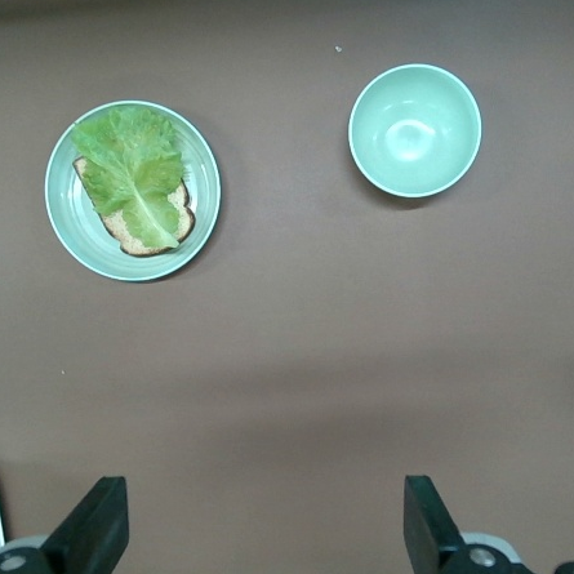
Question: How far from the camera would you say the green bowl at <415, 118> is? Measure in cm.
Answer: I'd say 54.5 centimetres.

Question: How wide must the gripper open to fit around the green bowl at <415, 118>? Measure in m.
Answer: Around 0.134 metres across.

